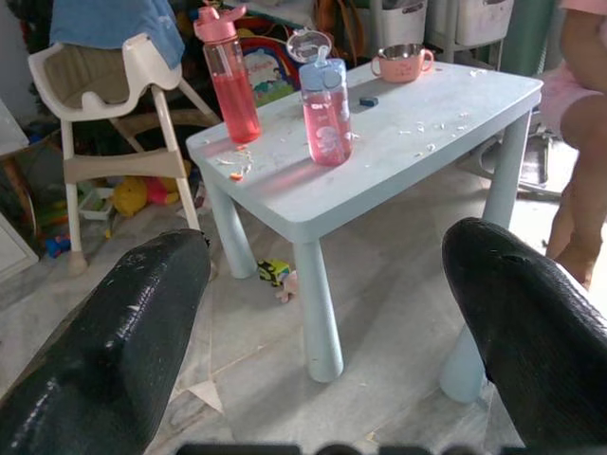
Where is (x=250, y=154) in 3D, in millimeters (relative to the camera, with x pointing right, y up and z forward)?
(-118, 147, 816)

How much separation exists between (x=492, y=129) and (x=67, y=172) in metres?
1.239

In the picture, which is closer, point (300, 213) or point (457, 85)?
point (300, 213)

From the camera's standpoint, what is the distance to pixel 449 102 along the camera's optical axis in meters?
0.862

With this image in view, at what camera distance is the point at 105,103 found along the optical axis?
3.670 feet

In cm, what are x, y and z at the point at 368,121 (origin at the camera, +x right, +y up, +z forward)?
(13.5, 22.6, 85.1)

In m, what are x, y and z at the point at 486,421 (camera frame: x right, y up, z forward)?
(0.357, -0.393, 0.770)

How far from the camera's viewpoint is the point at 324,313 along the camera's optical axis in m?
0.758

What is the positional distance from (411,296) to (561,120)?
52.6cm

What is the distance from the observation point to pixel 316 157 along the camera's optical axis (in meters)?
0.726

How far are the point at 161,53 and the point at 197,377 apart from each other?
90.8 cm

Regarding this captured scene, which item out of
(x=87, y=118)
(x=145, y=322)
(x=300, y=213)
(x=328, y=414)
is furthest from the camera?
(x=87, y=118)

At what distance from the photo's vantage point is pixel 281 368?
3.049 ft

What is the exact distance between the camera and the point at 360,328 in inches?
38.41

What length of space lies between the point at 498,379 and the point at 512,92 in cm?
94.3

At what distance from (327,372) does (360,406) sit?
0.098 meters

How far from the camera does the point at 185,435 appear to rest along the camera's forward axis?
844mm

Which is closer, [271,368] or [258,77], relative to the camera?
[271,368]

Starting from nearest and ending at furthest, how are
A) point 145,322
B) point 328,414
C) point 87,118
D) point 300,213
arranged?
point 145,322 → point 300,213 → point 328,414 → point 87,118

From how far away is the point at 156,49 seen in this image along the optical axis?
43.96 inches

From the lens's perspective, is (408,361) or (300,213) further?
(408,361)

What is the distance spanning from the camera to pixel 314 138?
2.287 ft

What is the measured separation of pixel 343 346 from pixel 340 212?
45.0cm
